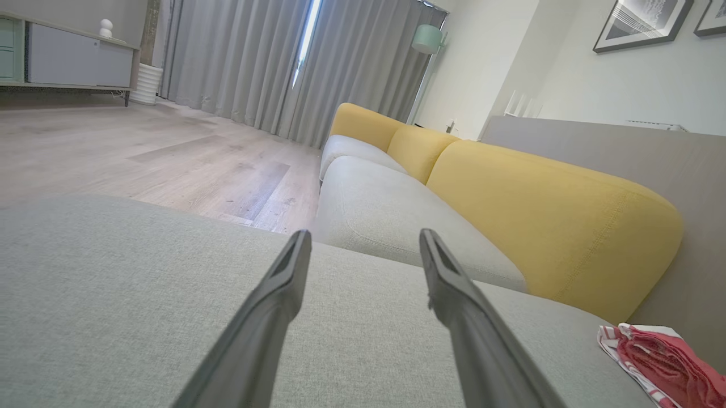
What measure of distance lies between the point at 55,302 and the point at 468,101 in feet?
8.019

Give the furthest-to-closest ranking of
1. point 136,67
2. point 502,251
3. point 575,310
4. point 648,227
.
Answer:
point 136,67 > point 502,251 > point 648,227 > point 575,310

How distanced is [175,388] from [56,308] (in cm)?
11.8

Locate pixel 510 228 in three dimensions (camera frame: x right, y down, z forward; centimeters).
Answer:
(50.8, 4.1, 95.0)

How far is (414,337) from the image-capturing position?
298 millimetres

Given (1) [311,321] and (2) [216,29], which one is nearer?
(1) [311,321]

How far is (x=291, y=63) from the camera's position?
3.282 metres

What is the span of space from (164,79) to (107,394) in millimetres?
4014

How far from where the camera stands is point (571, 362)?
0.356m

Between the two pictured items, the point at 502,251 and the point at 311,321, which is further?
the point at 502,251

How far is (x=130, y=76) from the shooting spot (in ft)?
7.217

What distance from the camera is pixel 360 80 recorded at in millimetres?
3432

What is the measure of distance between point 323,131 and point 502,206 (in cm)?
296.5

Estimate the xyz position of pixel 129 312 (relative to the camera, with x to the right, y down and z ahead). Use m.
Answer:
(-0.187, 0.077, 0.214)

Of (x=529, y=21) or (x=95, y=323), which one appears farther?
(x=529, y=21)

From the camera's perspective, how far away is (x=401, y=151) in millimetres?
2371

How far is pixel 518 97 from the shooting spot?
1805 millimetres

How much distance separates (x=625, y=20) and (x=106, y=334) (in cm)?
218.9

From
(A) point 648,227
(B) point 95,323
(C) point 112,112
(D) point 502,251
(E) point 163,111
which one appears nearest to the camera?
(B) point 95,323

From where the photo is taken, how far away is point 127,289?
0.234 m

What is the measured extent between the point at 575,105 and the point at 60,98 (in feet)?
11.194

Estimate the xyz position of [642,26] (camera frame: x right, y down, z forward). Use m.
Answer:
(1.340, -0.915, 1.229)

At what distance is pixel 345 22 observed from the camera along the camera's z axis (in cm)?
319.3
